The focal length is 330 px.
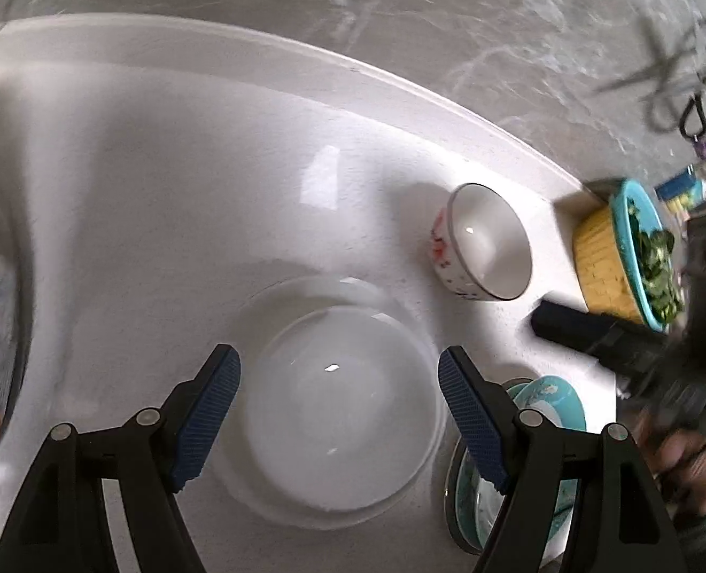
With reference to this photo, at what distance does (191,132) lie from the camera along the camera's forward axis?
0.290 m

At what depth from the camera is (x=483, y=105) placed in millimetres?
384

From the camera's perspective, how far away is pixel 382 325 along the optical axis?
0.841ft

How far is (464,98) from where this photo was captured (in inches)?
14.83

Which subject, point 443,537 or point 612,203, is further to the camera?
point 612,203

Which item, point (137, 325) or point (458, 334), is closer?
point (137, 325)

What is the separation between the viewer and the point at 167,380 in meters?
0.226

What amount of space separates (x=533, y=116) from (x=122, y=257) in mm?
542

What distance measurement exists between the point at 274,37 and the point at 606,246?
619 millimetres

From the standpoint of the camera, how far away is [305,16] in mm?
268

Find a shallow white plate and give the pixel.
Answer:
[338,402]

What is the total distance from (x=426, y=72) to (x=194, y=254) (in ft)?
1.124

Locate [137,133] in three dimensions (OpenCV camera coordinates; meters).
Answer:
(-0.224, -0.157, 0.262)

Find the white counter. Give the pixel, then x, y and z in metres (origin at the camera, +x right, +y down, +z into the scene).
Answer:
[162,179], at (-0.182, -0.101, 0.265)

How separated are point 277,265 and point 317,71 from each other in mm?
239

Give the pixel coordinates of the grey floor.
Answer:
[634, 114]

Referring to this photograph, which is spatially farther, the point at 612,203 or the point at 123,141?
the point at 612,203

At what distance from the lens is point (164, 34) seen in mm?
247

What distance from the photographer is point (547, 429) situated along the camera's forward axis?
0.068 meters

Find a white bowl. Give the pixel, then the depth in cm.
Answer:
(487,242), 37.0 cm

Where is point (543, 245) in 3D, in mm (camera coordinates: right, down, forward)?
(327, -65, 497)
